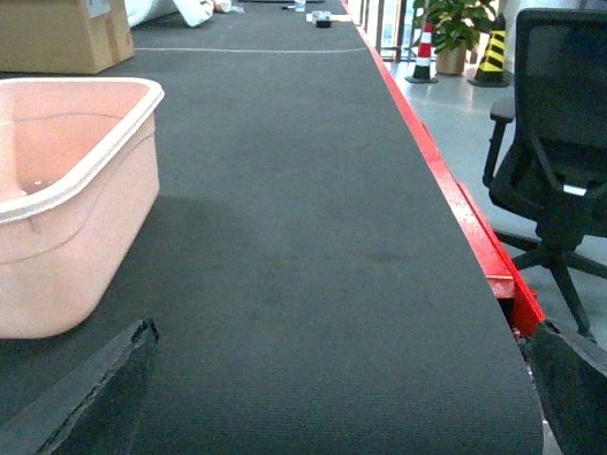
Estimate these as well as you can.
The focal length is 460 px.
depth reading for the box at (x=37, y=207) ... 0.292 m
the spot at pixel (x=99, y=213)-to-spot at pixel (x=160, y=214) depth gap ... 0.189 m
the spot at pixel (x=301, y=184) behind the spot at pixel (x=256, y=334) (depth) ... 0.256 m
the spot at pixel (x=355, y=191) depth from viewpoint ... 0.636 m
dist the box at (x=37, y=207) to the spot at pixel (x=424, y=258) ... 0.364 m
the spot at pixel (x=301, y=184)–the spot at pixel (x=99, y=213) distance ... 0.322 m
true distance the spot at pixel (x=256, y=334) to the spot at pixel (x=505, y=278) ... 0.269 m
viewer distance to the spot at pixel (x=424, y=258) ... 0.494 m
